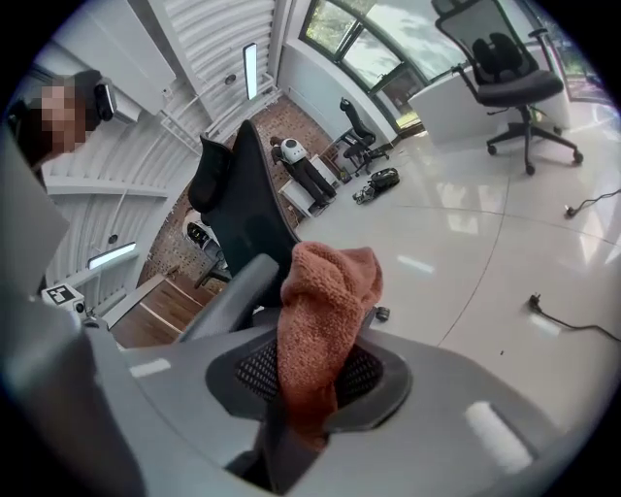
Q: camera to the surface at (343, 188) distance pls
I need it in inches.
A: ~98.8 in.
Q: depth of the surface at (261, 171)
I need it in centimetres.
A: ~35.0 cm.
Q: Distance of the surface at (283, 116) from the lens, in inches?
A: ~99.7 in.
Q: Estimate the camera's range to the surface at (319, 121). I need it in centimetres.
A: ~263.3 cm.
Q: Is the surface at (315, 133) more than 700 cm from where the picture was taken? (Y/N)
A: N.
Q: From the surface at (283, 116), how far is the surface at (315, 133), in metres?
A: ~0.810 m.
